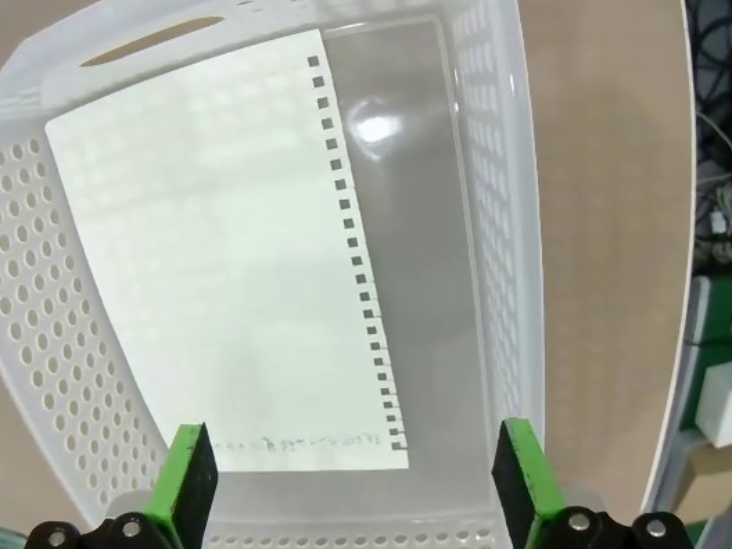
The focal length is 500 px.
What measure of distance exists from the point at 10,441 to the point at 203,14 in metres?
0.340

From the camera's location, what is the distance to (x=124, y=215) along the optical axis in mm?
216

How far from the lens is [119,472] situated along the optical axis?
22.8 cm

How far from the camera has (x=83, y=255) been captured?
0.744ft

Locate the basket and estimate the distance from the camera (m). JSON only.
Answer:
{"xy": [4, 225], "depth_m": 0.175}

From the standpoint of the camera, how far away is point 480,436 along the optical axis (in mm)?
244

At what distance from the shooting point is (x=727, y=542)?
1194 mm

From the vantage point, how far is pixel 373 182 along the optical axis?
0.202 m

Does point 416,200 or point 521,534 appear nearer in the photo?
point 521,534

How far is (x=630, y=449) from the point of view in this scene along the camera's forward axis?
243 mm

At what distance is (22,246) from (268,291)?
4.55 inches

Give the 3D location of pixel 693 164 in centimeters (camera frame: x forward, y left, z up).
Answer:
(18.6, -14.4, 5.0)

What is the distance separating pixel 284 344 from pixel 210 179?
0.084 metres

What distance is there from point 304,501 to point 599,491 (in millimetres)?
176

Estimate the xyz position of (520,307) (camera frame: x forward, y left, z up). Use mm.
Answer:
(142, -45, -9)

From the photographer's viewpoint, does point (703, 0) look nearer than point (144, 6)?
No

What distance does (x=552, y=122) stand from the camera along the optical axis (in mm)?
186

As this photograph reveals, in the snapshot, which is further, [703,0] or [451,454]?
[703,0]
